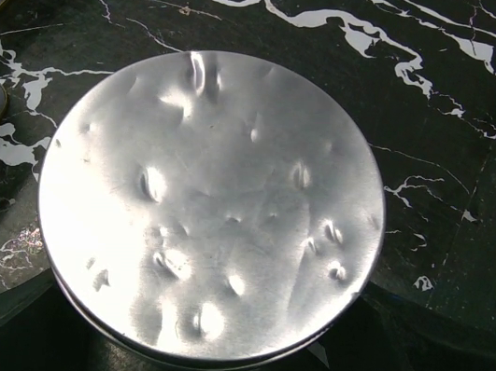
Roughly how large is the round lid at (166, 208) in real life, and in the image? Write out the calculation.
Physical span ≈ 7.8 cm
Endpoints: (39, 208), (383, 208)
Span in the image = 383 − 39 = 344 px
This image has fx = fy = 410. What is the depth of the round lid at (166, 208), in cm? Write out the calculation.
Distance from the camera = focal length × physical span / span in the image = 410 × 7.8 / 344 = 9.3 cm
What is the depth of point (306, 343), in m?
0.084
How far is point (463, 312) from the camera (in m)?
0.159
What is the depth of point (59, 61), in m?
0.192
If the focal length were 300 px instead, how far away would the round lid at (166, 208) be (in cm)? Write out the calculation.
Distance from the camera = focal length × physical span / span in the image = 300 × 7.8 / 344 = 6.8 cm
